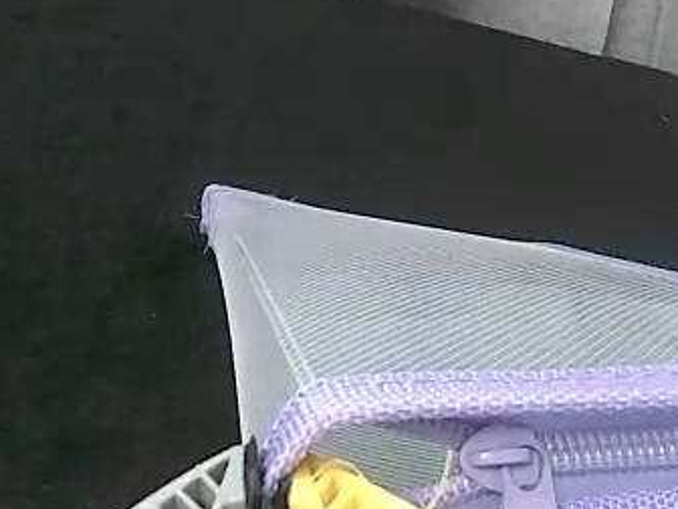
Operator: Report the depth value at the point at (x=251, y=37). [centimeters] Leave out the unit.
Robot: 39.6
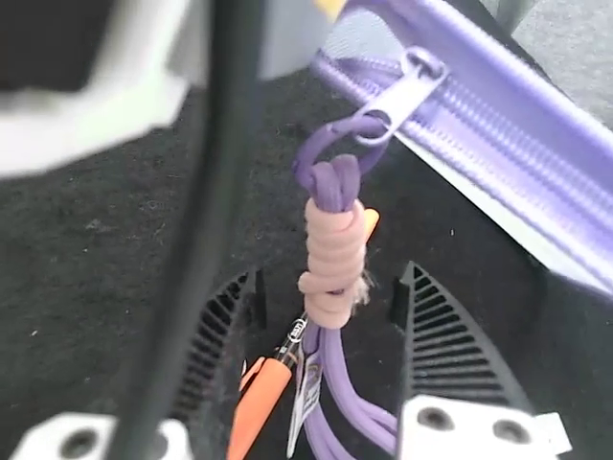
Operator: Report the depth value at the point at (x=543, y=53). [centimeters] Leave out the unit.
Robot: 42.8
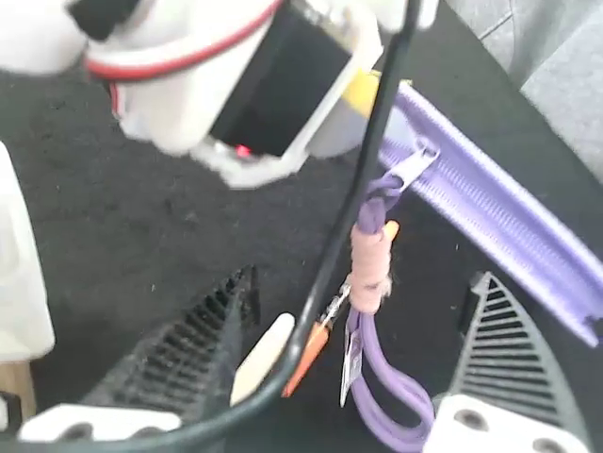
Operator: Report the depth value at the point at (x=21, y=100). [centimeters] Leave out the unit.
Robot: 25.8
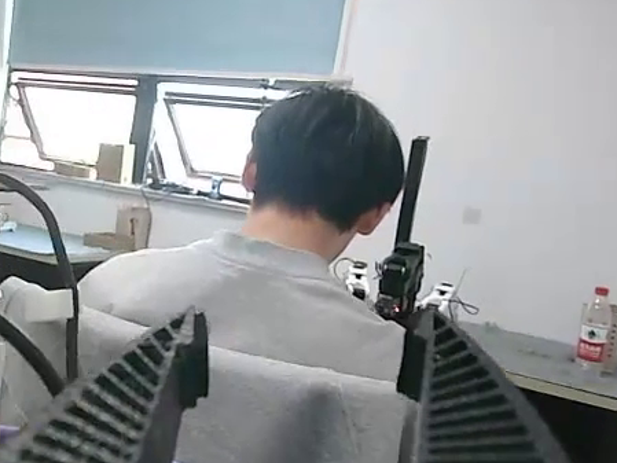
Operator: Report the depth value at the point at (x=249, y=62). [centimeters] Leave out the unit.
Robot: 234.9
